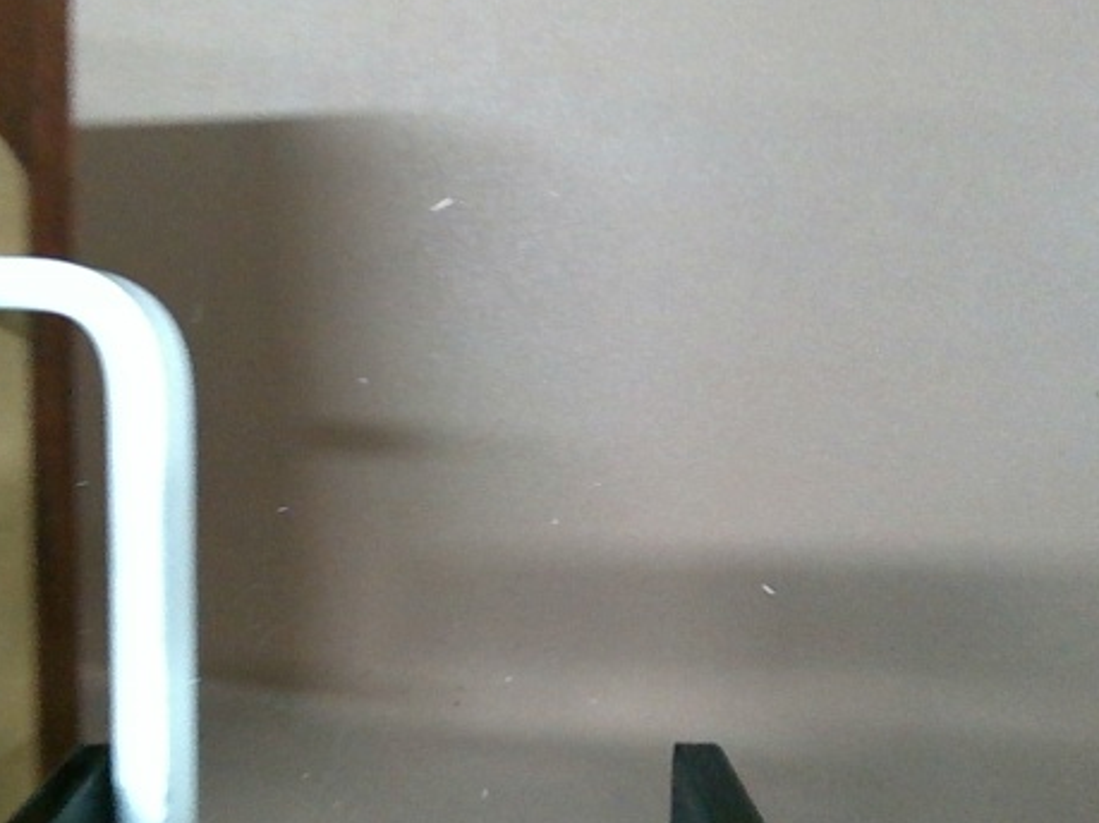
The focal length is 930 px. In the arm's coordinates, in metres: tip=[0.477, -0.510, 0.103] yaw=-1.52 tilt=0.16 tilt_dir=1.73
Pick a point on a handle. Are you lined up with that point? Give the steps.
Handle: at (142, 350)
Spot straight below the gripper: (480, 599)
Gap right in the picture ~ -0.029 m
Gap up in the picture ~ 0.078 m
Picture right, in the arm's axes = (cos(yaw), sin(yaw)) = (cos(-1.52), sin(-1.52)) = (0.051, -0.999)
Picture up, in the arm's axes = (-sin(yaw), cos(yaw)) = (0.999, 0.051)
Move = gap right * picture right + gap up * picture up = -0.029 * (0.051, -0.999) + 0.078 * (0.999, 0.051) = (0.076, 0.033) m
Goal = tip + move = (0.477, -0.510) + (0.076, 0.033) = (0.553, -0.477) m
Length of the move = sqrt(0.076**2 + 0.033**2) = 0.083 m
Lined up (within 0.02 m)? 0.083 >= 0.02, so no
